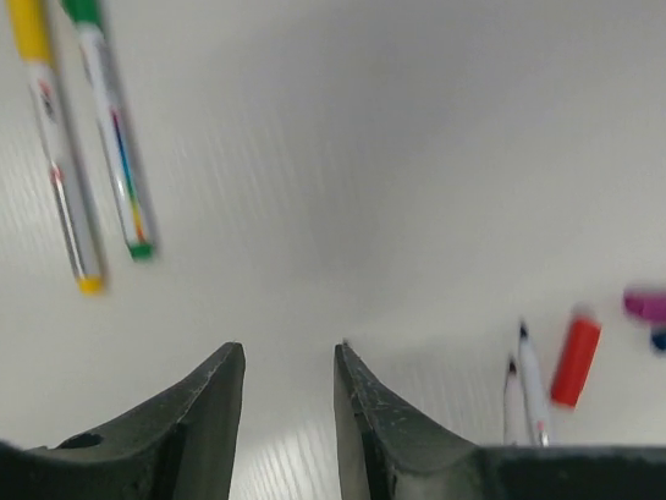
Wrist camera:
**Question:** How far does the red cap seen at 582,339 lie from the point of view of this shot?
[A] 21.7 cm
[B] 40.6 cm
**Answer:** A

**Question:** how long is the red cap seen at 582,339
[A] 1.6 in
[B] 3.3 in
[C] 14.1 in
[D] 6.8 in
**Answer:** A

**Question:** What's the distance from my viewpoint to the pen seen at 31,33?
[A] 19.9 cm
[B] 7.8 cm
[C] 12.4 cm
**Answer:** A

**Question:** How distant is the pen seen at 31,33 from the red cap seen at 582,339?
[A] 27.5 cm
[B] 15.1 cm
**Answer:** A

